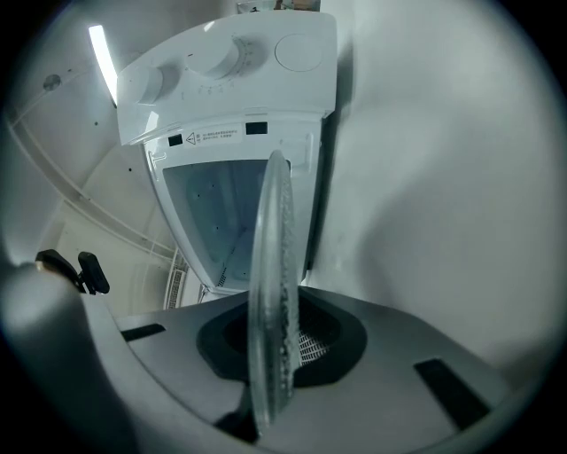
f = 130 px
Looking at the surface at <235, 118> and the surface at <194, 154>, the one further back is the surface at <194, 154>.
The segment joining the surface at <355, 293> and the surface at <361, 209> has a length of 61 mm.
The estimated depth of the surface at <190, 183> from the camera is 205 mm.
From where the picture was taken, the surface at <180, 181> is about 170 mm away.
